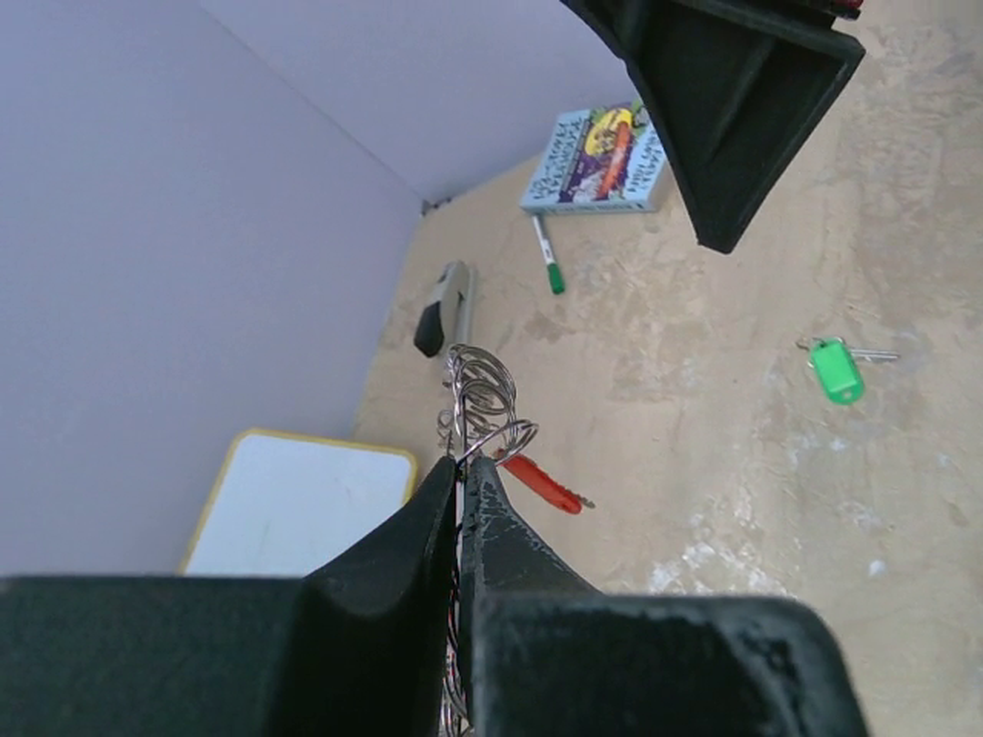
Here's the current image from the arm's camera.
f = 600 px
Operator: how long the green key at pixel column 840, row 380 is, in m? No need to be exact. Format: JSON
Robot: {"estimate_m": 0.05}
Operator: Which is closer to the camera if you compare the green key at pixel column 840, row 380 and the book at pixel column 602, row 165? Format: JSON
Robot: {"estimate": "green key"}
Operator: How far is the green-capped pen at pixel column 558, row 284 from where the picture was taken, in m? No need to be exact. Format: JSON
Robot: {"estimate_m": 0.62}
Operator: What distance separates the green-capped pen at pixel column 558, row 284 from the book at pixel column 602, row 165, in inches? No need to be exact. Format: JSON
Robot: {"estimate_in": 6}
